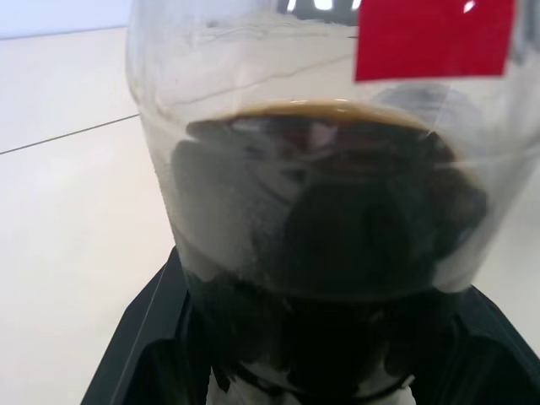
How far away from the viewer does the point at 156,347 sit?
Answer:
59 mm
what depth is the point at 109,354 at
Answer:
58 mm
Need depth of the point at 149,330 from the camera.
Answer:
60 mm
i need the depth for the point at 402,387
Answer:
70 mm
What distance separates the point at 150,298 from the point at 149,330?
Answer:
7 mm
